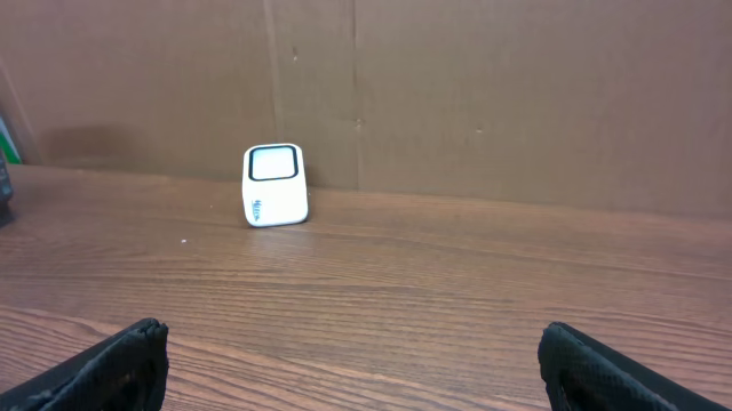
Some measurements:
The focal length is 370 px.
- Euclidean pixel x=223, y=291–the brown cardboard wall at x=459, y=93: 42.3 centimeters
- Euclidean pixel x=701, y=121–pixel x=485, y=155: 27.8 centimeters
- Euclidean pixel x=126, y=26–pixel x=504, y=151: 67.8 centimeters
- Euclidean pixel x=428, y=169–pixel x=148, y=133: 55.0 centimeters
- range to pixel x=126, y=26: 64.4 centimeters
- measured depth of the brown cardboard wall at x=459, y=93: 55.4 centimeters
